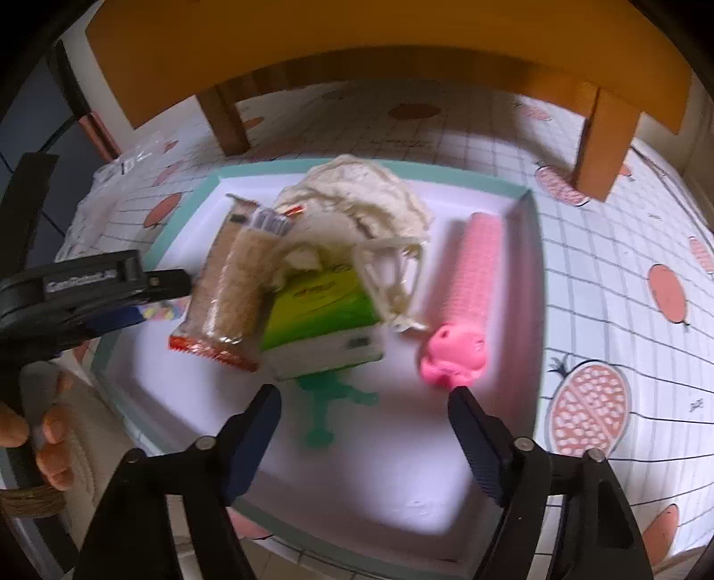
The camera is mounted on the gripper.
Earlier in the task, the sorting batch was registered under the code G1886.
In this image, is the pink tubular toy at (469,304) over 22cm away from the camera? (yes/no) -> No
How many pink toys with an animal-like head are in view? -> There is one such toy in view.
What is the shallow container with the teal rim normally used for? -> It is normally used for holding or carrying small items.
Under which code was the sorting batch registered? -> The sorting batch was registered under the code G1886.
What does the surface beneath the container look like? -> It is a white covering with dark grid lines and reddish fruit designs.
